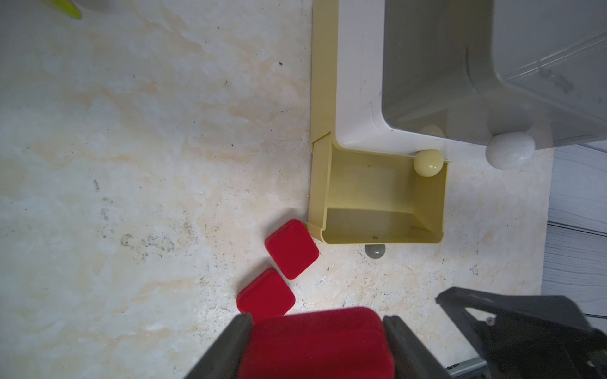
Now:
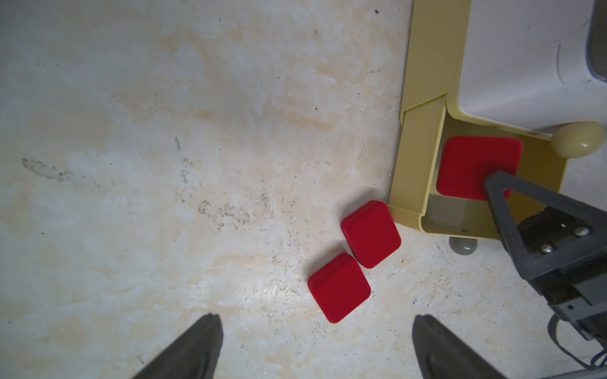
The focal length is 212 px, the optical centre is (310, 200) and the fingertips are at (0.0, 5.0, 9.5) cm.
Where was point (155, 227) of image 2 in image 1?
[76, 264]
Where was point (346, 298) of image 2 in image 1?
[271, 308]
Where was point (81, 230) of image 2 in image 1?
out of view
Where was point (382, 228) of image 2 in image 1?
[301, 242]
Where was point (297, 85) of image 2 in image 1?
[212, 127]
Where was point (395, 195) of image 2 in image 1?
[311, 212]
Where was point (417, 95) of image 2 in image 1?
[317, 130]
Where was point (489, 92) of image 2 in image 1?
[350, 133]
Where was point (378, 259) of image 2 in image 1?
[299, 270]
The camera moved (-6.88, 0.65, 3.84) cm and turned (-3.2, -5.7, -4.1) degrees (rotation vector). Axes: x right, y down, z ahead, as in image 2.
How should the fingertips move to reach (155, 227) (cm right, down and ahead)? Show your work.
Same point in image 1: (76, 264)
Lens distortion: small
Corrected for the turn = (76, 264) rotated by (3.2, 5.7, 4.1) degrees = (118, 232)
Shift in x = 118 - 155 = -37 px
Pixels from centre = 118 - 310 = -192 px
Depth = (focal length · move right - pixels from centre · move ahead) / shift = (212 · (-6.88) - (-192) · 3.84) / (-37) = (-1458.56 - (-737.28)) / (-37) = -721.28 / (-37) = 19.5 cm
Right of the camera ≈ -14.3 cm
Down from the camera ≈ 2.3 cm
Offset = (right, down, depth) - fingertips = (-14.3, 2.3, 19.5) - (0.0, 5.0, 9.5) = (-14.3, -2.7, 10.0) cm
Between the fingers? no
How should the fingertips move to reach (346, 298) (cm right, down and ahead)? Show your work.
Same point in image 1: (271, 308)
Lens distortion: small
Corrected for the turn = (271, 308) rotated by (3.2, 5.7, 4.1) degrees = (286, 290)
Shift in x = 286 - 346 = -60 px
Pixels from centre = 286 - 310 = -24 px
Depth = (focal length · move right - pixels from centre · move ahead) / shift = (212 · (-6.88) - (-24) · 3.84) / (-60) = (-1458.56 - (-92.16)) / (-60) = -1366.4 / (-60) = 22.8 cm
Right of the camera ≈ 3.8 cm
Down from the camera ≈ 9.8 cm
Offset = (right, down, depth) - fingertips = (3.8, 9.8, 22.8) - (0.0, 5.0, 9.5) = (3.8, 4.8, 13.3) cm
Between the fingers? no
